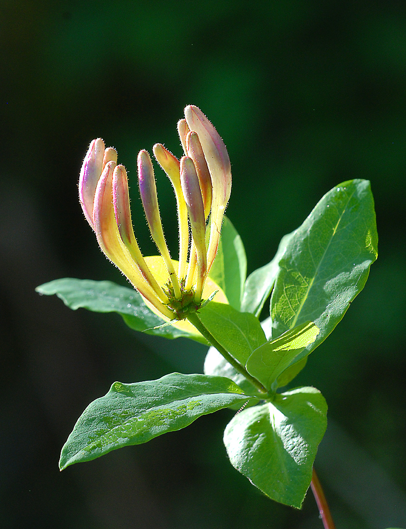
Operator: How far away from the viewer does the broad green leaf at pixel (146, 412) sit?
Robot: ~0.133 metres.
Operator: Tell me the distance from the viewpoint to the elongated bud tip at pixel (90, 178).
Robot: ~0.139 metres.
